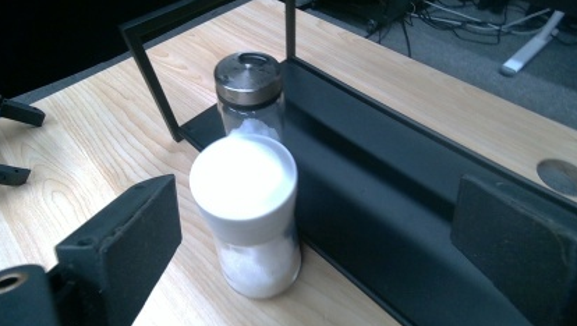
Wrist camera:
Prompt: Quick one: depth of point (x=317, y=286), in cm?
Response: 25.9cm

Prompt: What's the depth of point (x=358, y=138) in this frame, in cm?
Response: 35.0cm

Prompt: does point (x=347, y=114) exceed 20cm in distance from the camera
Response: Yes

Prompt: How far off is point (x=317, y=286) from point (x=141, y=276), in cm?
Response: 21.3cm

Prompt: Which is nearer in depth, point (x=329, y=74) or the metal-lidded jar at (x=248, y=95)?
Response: The metal-lidded jar at (x=248, y=95)

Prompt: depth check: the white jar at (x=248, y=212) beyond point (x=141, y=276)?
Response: Yes

